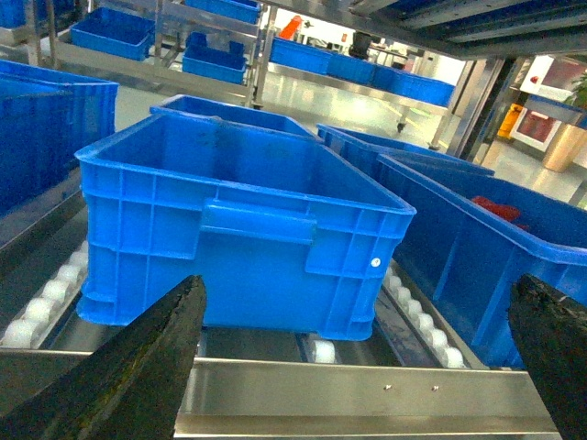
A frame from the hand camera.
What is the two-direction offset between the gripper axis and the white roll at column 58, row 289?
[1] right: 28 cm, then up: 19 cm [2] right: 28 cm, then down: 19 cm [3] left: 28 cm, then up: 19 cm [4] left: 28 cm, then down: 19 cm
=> 4
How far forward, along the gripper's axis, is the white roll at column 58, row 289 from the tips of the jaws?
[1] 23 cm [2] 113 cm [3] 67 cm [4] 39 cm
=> 1
